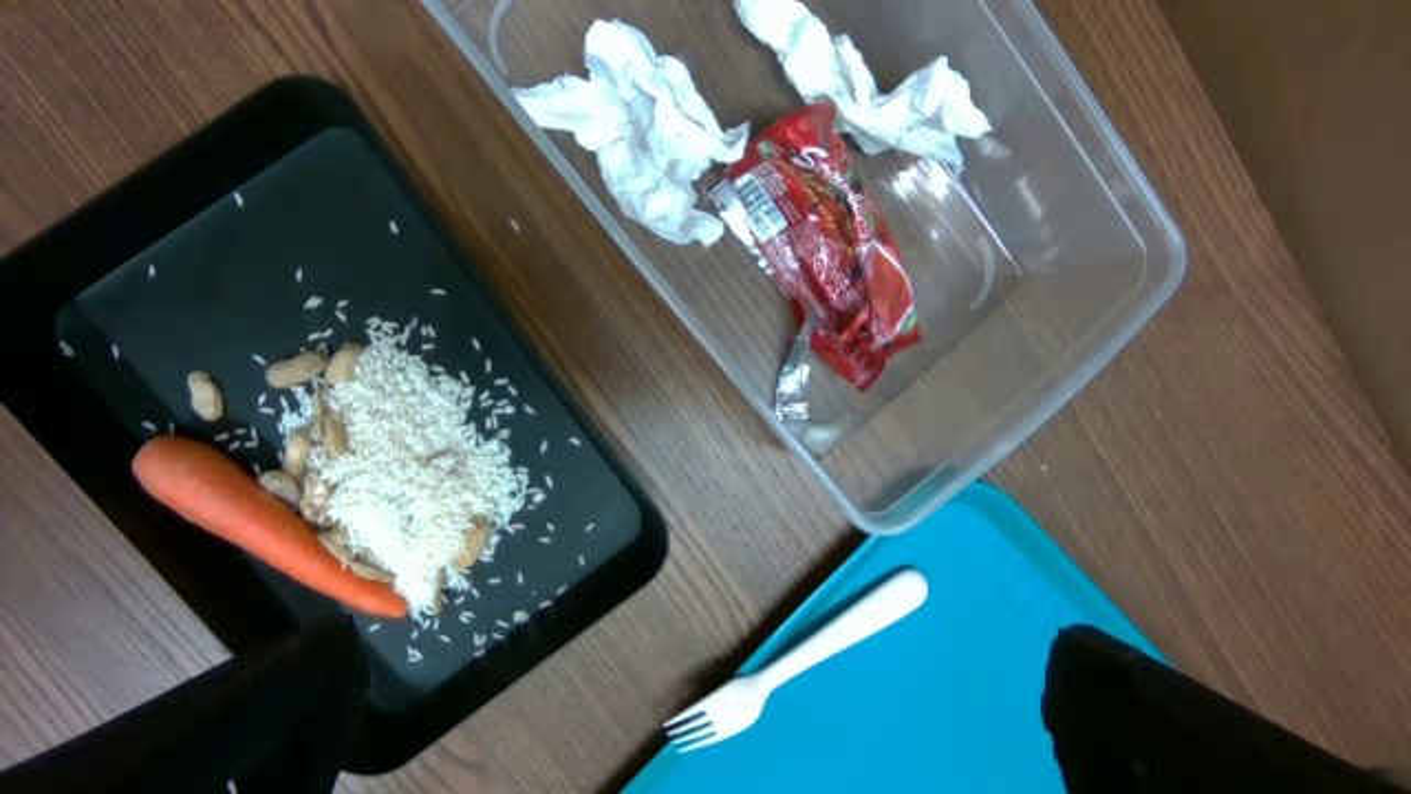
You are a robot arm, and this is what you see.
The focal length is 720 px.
Packing a shelf left to right in the order shown in the photo, does the red wrapper at (796, 206) go in before or after the carrot at (192, 481)? after
Which side of the red wrapper at (796, 206) would I tap, right or left as seen in the image, to move it farther from the carrot at (192, 481)? left
In a Cartesian frame with y pointing up over the image, would subtracting the y of the red wrapper at (796, 206) from the y of the carrot at (192, 481) give a negative or positive number? negative
